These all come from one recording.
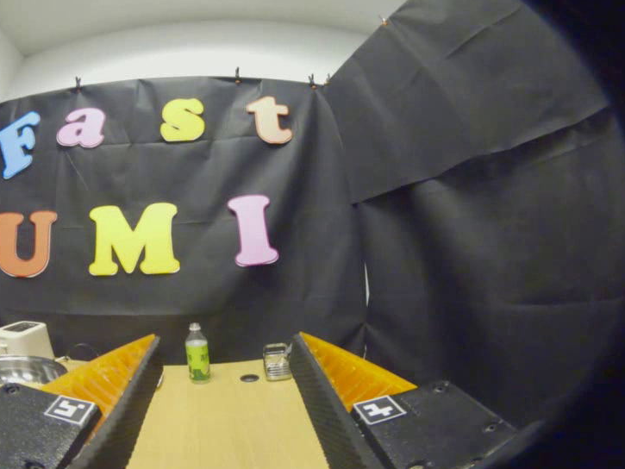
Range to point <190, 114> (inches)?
43.3 inches
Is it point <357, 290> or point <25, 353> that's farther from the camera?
Point <357, 290>
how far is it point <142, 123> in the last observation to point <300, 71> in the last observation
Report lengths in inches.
40.0 inches
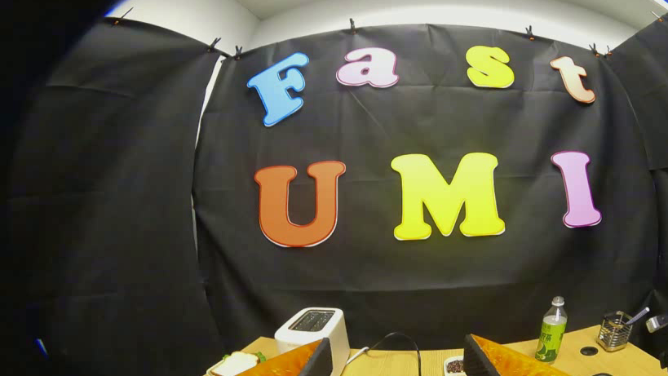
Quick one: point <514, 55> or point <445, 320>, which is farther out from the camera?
Point <514, 55>
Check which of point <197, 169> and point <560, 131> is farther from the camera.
Point <197, 169>
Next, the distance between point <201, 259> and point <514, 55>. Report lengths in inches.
56.8 inches
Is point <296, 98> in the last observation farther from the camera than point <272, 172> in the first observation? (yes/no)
No
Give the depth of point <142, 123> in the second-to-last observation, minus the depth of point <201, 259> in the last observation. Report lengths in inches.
7.5 inches
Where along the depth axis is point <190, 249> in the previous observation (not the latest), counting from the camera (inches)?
38.7 inches
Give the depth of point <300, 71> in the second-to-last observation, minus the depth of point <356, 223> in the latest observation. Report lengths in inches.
27.5 inches
